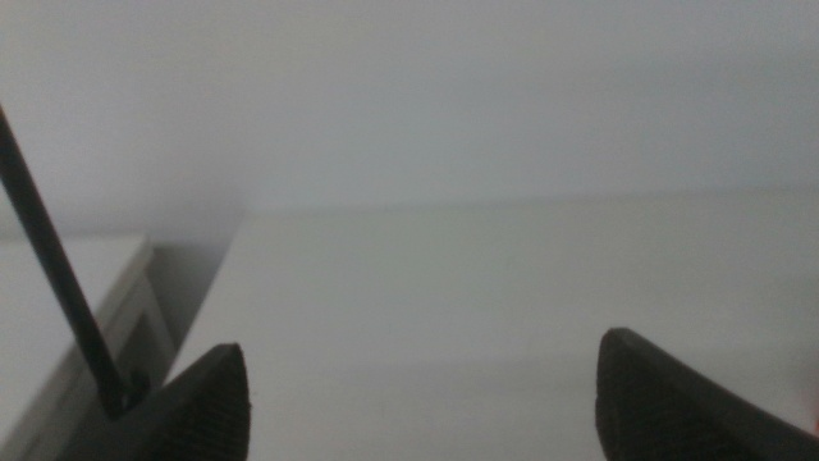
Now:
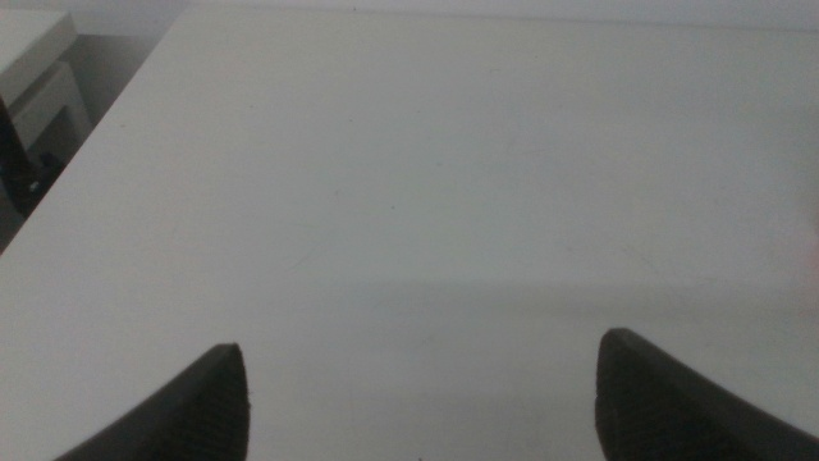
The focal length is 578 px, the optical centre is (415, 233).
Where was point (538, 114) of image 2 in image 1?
[554, 315]
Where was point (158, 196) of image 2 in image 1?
hidden
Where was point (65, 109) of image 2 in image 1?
[145, 317]
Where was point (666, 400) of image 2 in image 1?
on the gripper
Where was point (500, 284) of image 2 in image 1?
out of view
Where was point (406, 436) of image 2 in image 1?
out of view
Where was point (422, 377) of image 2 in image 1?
out of view
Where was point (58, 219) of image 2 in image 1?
hidden
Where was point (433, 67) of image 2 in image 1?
[459, 267]
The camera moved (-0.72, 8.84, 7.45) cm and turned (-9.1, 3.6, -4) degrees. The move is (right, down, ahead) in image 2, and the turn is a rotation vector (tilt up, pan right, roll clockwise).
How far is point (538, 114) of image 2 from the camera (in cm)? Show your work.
Match in image 1: (554, 315)
Lens distortion: small
Corrected for the turn = (554, 315) rotated by (9.1, -3.6, 4) degrees = (512, 230)
Parallax in y = 230 - 114 = 116 px
Pixels from centre = 230 - 233 = -3 px
Depth = (focal length · move down - pixels from centre · move ahead) / parallax = (578 · 8.84 - (-3) · 7.45) / 116 = (5109.52 - (-22.35)) / 116 = 5131.87 / 116 = 44.2 cm
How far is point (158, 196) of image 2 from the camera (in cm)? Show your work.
Match in image 1: hidden, so can't triangulate
Depth ≈ 35.4 cm
